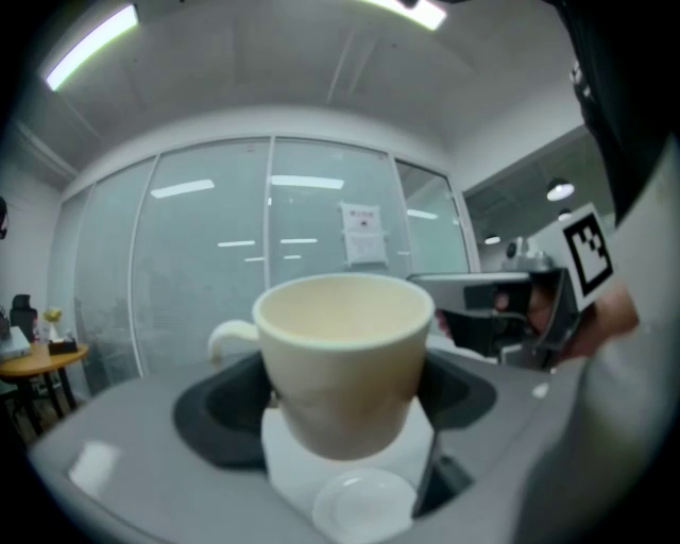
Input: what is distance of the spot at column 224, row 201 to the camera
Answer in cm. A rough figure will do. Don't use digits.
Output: Eighty-six centimetres.
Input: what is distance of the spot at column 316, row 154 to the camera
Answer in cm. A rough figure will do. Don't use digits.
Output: One hundred nine centimetres.
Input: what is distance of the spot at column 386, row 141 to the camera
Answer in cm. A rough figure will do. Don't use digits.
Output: One hundred thirty-six centimetres.
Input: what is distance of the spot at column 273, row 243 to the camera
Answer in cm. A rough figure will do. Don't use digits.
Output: Ninety-two centimetres.
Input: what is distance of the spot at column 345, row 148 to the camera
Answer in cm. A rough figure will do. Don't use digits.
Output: One hundred nineteen centimetres.
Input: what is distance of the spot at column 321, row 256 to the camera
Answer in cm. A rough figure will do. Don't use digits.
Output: One hundred centimetres.
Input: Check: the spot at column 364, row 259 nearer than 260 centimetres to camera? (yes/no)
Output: Yes.
